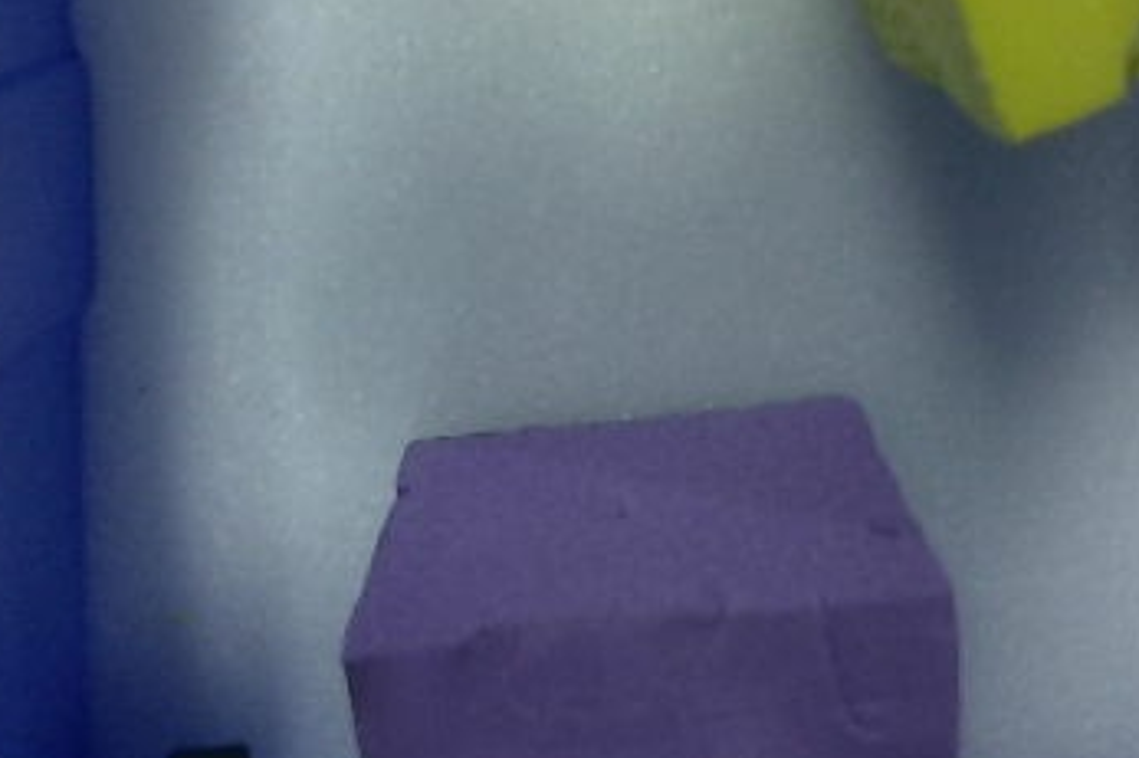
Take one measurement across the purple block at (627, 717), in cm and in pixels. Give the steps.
Actual span ≈ 5.9 cm
Edge pixels: (355, 728), (955, 704)
Apparent span = √((955 - 355)² + (728 - 704)²) = 600 px
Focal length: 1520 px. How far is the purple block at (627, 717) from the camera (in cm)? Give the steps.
Distance = focal length × actual span / apparent span = 1520 × 5.9 / 600 = 14.9 cm
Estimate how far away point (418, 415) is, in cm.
19.9
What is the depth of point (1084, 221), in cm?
19.4
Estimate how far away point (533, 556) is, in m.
0.163
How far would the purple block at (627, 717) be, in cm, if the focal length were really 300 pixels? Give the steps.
Distance = focal length × actual span / apparent span = 300 × 5.9 / 600 = 3.0 cm
